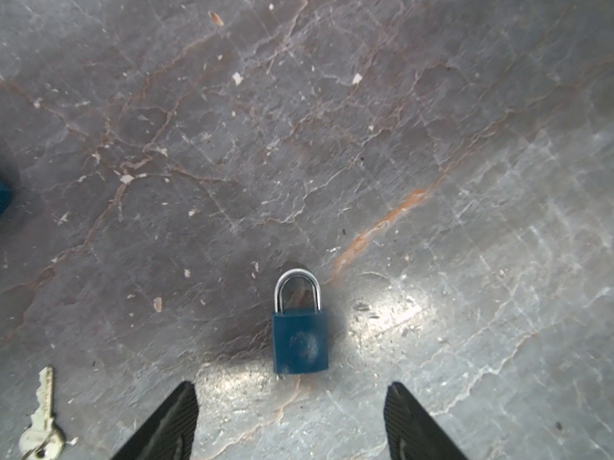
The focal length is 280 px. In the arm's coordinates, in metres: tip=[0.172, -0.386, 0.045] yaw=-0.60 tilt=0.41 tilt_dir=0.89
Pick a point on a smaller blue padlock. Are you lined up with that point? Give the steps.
Smaller blue padlock: pixel (301, 343)
Spot straight below the gripper: (284, 363)
Error right in the image: about 0.008 m
Error up in the image: about 0.008 m
Image right, in the arm's axes = (cos(yaw), sin(yaw)) = (cos(-0.60), sin(-0.60)) = (0.825, -0.565)
Image up, in the arm's axes = (-sin(yaw), cos(yaw)) = (0.565, 0.825)
Move = error right * image right + error up * image up = 0.008 * (0.825, -0.565) + 0.008 * (0.565, 0.825) = (0.011, 0.002) m
New position = tip + move = (0.172, -0.386) + (0.011, 0.002) = (0.183, -0.384) m
Distance to move = sqrt(0.011^2 + 0.002^2) = 0.011 m
Lined up (within 0.02 m)? 0.011 < 0.02, so yes
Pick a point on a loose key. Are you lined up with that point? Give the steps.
Loose key: pixel (41, 424)
Spot straight below the gripper: (284, 363)
Error right in the image: about -0.112 m
Error up in the image: about -0.031 m
Image right, in the arm's axes = (cos(yaw), sin(yaw)) = (cos(-0.60), sin(-0.60)) = (0.825, -0.565)
Image up, in the arm's axes = (-sin(yaw), cos(yaw)) = (0.565, 0.825)
Move = error right * image right + error up * image up = -0.112 * (0.825, -0.565) + (-0.031) * (0.565, 0.825) = (-0.110, 0.038) m
New position = tip + move = (0.172, -0.386) + (-0.110, 0.038) = (0.062, -0.348) m
Distance to move = sqrt((-0.110)^2 + 0.038^2) = 0.116 m
Lined up (within 0.02 m)? 0.116 >= 0.02, so no
